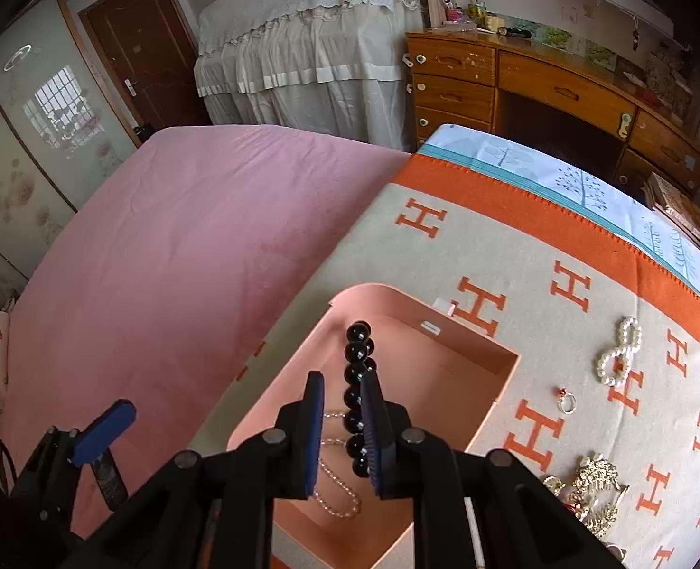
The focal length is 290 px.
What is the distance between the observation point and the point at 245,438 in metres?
0.176

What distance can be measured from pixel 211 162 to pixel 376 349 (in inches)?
31.90

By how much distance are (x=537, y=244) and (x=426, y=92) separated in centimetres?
98.9

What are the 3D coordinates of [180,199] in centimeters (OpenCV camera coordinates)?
(-47.0, -24.7, 68.7)

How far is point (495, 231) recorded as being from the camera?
27.2cm

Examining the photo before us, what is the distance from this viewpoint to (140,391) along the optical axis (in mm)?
388

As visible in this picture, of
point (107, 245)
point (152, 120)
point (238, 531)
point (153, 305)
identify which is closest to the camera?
point (238, 531)

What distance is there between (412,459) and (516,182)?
35.9 centimetres

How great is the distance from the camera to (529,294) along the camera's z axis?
0.748 ft

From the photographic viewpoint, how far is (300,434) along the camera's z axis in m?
0.078

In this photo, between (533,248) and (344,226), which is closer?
(533,248)

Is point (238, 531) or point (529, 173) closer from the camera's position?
point (238, 531)

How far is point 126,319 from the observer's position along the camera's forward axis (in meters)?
0.486

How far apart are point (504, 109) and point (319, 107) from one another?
0.807m

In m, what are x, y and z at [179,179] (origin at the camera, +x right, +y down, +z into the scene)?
(-0.535, -0.343, 0.764)

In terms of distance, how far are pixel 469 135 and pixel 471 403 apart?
1.271ft

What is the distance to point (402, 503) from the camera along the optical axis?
158 mm

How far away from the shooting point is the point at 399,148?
1.261 metres

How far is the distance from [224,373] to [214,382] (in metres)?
0.021

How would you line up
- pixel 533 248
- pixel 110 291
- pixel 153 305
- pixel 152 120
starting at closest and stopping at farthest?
1. pixel 533 248
2. pixel 153 305
3. pixel 110 291
4. pixel 152 120

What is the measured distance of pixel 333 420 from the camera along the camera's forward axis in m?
0.200

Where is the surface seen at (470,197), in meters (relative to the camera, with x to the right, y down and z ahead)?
(0.138, -0.102, 0.304)

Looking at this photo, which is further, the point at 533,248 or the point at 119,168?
the point at 119,168
